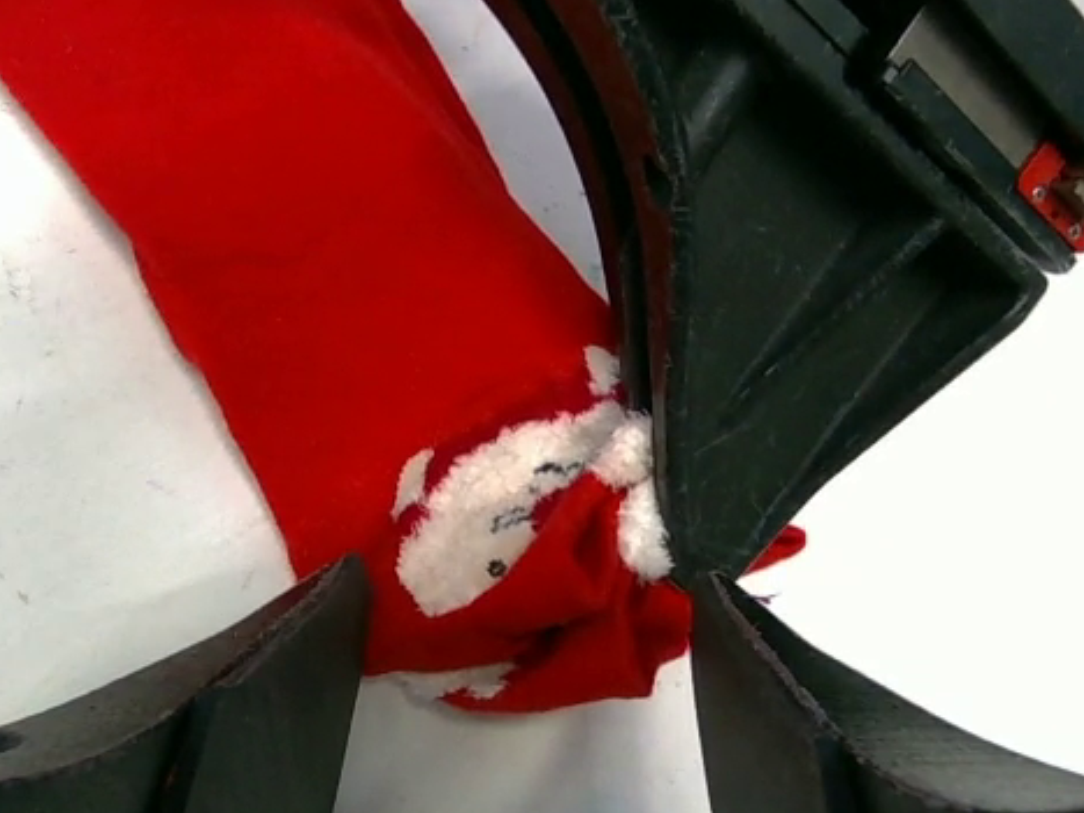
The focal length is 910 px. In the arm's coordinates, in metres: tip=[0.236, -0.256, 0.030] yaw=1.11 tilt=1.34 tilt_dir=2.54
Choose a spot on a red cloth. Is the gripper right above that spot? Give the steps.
Red cloth: at (230, 73)
Where the gripper would land: (523, 588)
Error right in the picture ≈ -0.060 m
Error up in the picture ≈ 0.089 m
Picture right, in the arm's axes = (cos(yaw), sin(yaw)) = (cos(1.11), sin(1.11)) = (0.445, 0.896)
Picture up, in the arm's axes = (-sin(yaw), cos(yaw)) = (-0.896, 0.445)
Move = error right × picture right + error up × picture up = -0.060 × (0.445, 0.896) + 0.089 × (-0.896, 0.445) = (-0.106, -0.014) m
New position = tip + move = (0.236, -0.256) + (-0.106, -0.014) = (0.130, -0.270) m
Length of the move = √((-0.106)² + (-0.014)²) = 0.107 m
Lined up (within 0.02 m)? 0.107 ≥ 0.02, so no
